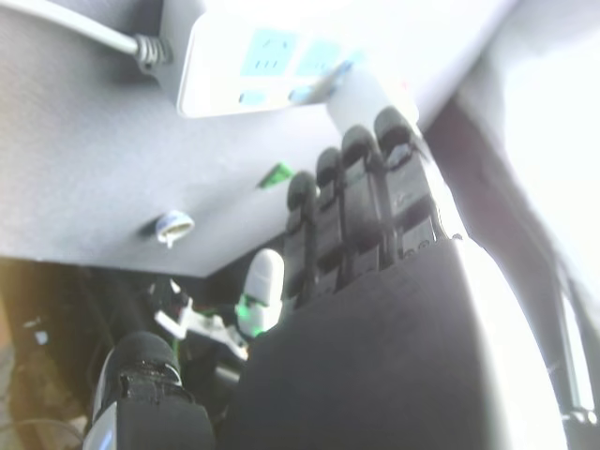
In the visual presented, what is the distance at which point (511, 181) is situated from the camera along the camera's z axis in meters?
0.617

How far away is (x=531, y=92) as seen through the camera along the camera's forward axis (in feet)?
1.554

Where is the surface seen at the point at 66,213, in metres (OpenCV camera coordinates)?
(-0.208, -0.021, 0.250)

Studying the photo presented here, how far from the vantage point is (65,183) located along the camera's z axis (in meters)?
0.220

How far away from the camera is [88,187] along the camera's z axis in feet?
0.783

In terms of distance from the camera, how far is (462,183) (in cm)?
71.7

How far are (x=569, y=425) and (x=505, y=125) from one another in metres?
0.500

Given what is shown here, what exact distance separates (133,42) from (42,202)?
15.5 centimetres

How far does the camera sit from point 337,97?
0.812ft

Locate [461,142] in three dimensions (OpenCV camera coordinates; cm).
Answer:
(29.9, -20.5, 65.5)

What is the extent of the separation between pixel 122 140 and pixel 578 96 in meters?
0.564

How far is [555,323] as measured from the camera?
55.8 centimetres

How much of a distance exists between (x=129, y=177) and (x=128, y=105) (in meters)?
0.082

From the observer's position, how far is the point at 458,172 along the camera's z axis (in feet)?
2.329

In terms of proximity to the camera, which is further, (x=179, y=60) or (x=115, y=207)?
(x=115, y=207)

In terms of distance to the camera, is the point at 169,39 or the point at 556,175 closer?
the point at 169,39

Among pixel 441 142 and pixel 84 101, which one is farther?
pixel 441 142

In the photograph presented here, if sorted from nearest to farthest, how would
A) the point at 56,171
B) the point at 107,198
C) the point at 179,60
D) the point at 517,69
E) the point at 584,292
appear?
1. the point at 179,60
2. the point at 56,171
3. the point at 107,198
4. the point at 517,69
5. the point at 584,292

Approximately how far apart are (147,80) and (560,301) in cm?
69.7

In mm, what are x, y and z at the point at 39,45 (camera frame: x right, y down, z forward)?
(-127, -88, 135)

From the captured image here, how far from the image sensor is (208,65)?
0.157 metres

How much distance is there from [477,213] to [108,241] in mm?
707

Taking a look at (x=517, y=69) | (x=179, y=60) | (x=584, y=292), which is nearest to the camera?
(x=179, y=60)
